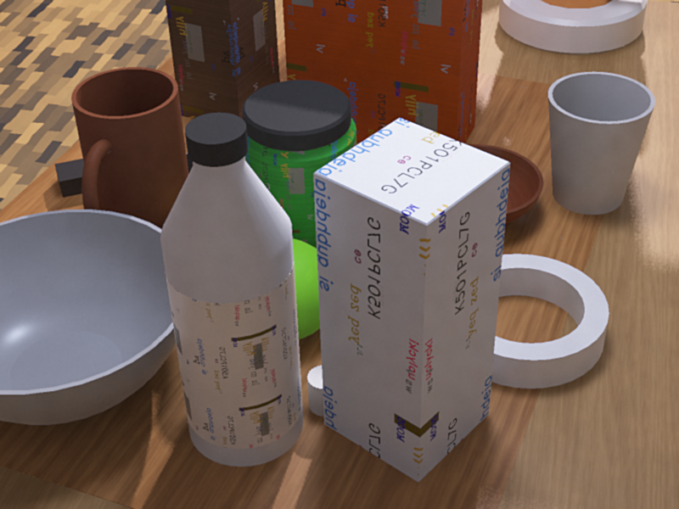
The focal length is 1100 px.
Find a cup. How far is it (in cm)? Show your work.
Location: (595, 145)
Endpoints: (601, 72), (601, 213)
Apparent size = 213 - 72 = 141 px
Real size ≈ 10.6 cm
Distance from the camera = focal length · real size / apparent size = 1100 · 10.6 / 141 = 82.7 cm
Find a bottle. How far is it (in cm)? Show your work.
Location: (232, 301)
Endpoints: (169, 293), (294, 285)
Apparent size = √((294 - 169)² + (293 - 285)²) = 125 px
Real size ≈ 6.6 cm
Distance from the camera = focal length · real size / apparent size = 1100 · 6.6 / 125 = 58.1 cm
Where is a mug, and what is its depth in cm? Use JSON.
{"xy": [131, 144], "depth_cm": 74.2}
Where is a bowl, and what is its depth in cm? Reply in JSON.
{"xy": [79, 313], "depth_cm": 73.4}
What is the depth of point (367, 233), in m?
0.544
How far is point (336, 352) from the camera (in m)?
0.613
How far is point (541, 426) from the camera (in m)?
0.655
